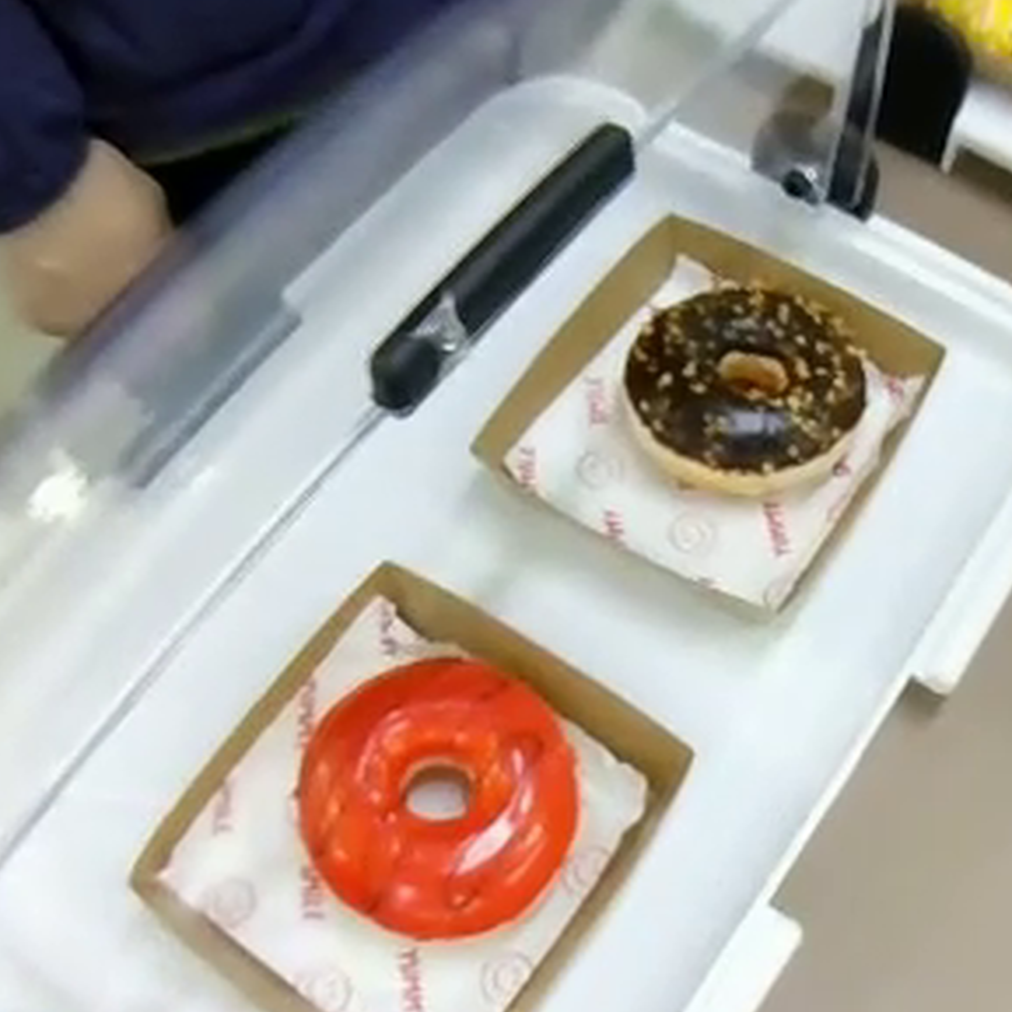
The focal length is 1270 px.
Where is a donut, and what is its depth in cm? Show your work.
Pixel: (432, 880)
Edges: (437, 660), (437, 940)
Apparent size = 940 - 660 = 280 px
Actual size ~ 9.0 cm
Distance = focal length * actual size / apparent size = 1270 * 9.0 / 280 = 40.8 cm
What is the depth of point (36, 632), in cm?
26.9
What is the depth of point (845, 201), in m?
0.494
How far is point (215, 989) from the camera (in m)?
0.397
